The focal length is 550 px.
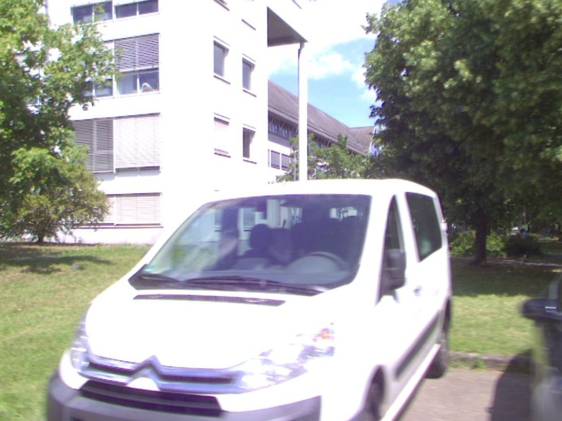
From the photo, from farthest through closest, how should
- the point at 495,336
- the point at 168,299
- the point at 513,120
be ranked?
1. the point at 513,120
2. the point at 495,336
3. the point at 168,299

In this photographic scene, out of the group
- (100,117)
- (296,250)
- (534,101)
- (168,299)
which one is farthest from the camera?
(100,117)

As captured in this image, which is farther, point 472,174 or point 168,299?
point 472,174

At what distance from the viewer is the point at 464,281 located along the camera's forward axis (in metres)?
15.1

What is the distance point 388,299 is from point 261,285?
2.80ft

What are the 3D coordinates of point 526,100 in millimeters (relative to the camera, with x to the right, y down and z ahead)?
(4569, -1970, 10638)

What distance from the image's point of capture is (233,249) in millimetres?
4928

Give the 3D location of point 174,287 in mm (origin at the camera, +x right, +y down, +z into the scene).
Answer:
(-682, 480, 3446)

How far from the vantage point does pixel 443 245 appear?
20.1 feet

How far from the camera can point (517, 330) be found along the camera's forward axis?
7.55 metres

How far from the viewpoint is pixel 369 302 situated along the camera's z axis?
3.04 metres

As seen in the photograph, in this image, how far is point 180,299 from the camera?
10.1 feet

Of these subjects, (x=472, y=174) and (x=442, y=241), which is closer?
(x=442, y=241)

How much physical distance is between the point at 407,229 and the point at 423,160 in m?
14.5

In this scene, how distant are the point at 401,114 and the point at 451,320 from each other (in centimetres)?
1323

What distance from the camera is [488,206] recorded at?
16.5 meters

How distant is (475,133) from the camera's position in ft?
44.9

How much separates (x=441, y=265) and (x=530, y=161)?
21.5 ft

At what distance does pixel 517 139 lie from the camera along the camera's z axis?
10883 millimetres

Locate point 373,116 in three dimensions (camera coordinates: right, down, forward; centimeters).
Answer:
(334, -329, 2040)

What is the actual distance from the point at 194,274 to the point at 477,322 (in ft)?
19.2

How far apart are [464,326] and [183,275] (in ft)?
18.0

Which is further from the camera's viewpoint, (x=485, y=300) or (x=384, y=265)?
(x=485, y=300)
